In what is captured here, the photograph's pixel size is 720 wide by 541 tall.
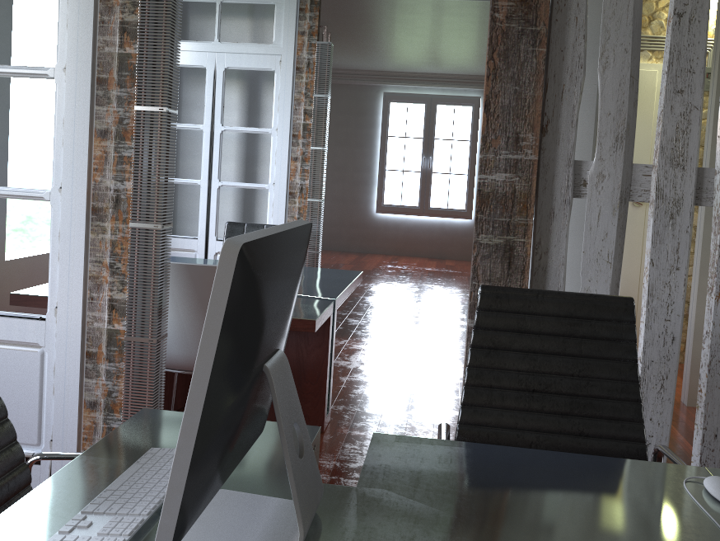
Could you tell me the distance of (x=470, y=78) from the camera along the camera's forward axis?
11566 millimetres

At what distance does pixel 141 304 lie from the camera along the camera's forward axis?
2.52m

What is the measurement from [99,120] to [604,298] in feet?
5.72

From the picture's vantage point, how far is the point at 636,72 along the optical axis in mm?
2219

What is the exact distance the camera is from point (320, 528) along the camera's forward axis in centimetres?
121

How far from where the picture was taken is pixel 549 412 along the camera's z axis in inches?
77.3

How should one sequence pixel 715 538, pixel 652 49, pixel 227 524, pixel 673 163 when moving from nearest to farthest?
pixel 227 524
pixel 715 538
pixel 673 163
pixel 652 49

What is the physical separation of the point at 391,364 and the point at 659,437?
2.92 metres

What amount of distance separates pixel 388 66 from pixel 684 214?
370 inches

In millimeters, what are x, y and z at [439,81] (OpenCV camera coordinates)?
(1291, -3069, 11667)

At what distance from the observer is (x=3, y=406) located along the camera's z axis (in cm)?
154

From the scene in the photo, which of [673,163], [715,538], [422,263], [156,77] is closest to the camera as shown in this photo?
[715,538]

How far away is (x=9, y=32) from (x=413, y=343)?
396 cm

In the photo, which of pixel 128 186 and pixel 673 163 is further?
pixel 128 186

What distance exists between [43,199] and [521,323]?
1724 millimetres

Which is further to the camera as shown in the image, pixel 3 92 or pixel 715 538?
pixel 3 92

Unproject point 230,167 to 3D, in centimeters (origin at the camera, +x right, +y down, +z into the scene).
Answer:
(-108, -85, 601)

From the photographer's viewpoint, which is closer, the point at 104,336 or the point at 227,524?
the point at 227,524

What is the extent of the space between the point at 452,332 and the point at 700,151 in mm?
2446

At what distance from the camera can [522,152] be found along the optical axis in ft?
7.34

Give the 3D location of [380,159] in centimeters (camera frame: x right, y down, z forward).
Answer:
(33, -182, 1190)

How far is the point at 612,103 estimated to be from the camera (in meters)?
2.23

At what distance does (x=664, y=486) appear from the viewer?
1468 millimetres
